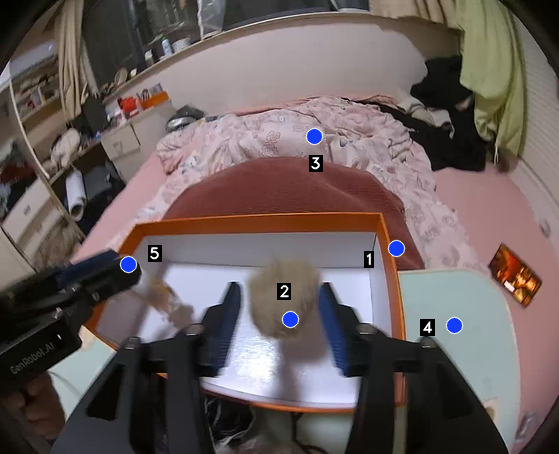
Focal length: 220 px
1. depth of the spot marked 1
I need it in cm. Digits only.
18
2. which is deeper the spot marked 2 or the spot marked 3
spot marked 3
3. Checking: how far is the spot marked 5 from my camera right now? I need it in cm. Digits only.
11
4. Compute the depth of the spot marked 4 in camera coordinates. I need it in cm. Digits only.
12
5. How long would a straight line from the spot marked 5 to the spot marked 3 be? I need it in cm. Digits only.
35
